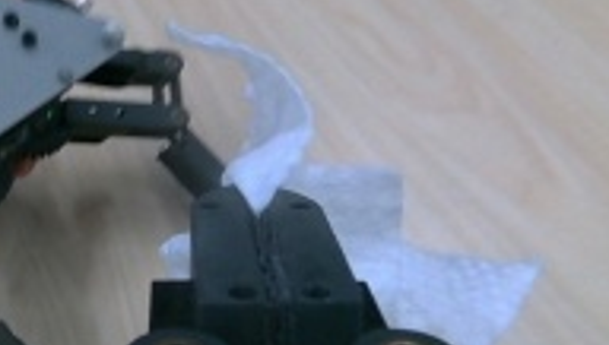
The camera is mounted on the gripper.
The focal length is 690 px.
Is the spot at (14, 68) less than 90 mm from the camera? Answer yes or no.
No
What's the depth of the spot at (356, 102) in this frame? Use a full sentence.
From the lens, the spot at (356, 102) is about 332 mm away.
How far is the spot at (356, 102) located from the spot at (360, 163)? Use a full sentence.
Measured point to point, the spot at (356, 102) and the spot at (360, 163) are 35 mm apart.
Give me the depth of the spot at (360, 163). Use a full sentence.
From the lens, the spot at (360, 163) is about 311 mm away.
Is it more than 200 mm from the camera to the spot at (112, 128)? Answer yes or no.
Yes
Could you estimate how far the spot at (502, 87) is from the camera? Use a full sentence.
In camera coordinates, the spot at (502, 87) has a depth of 326 mm.
